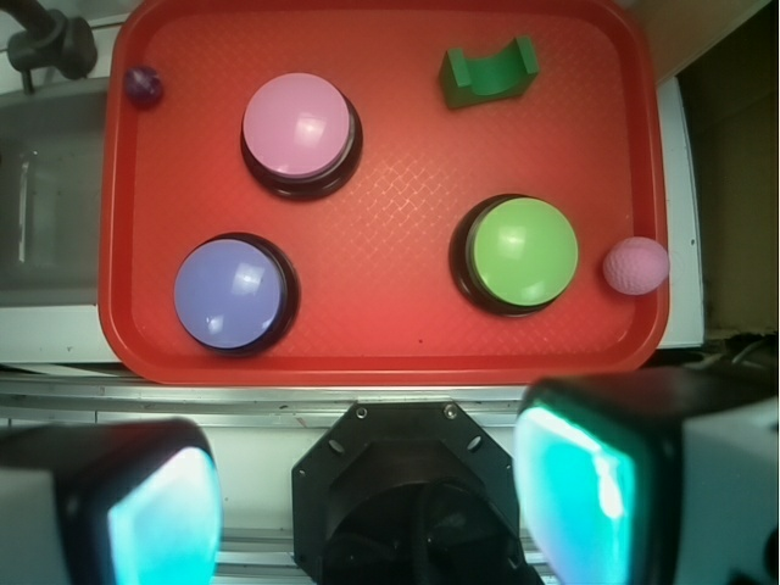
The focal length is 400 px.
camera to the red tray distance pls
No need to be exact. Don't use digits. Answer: Thirty centimetres
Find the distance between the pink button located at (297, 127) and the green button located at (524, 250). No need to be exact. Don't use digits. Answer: Seventeen centimetres
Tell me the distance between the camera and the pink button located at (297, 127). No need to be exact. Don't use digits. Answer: Twenty-seven centimetres
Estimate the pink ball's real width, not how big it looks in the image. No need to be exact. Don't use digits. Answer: Four centimetres
